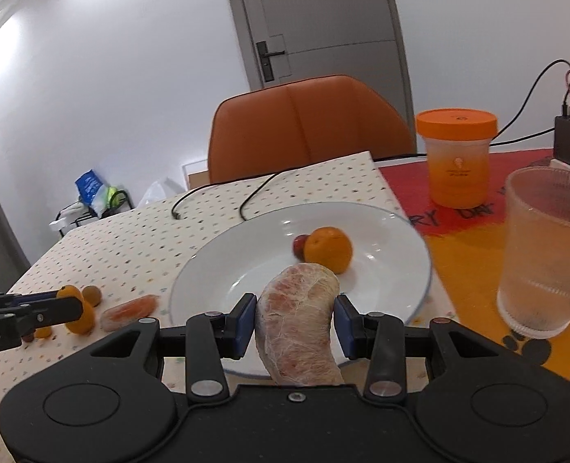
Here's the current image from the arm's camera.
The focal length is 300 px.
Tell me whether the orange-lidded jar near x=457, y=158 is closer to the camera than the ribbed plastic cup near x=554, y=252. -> No
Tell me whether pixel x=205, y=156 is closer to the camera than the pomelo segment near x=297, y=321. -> No
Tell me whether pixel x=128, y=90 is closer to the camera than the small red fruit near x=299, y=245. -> No
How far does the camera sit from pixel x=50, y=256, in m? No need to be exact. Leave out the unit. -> 0.50
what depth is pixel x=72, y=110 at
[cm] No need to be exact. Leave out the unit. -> 161
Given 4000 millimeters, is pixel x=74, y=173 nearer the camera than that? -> Yes
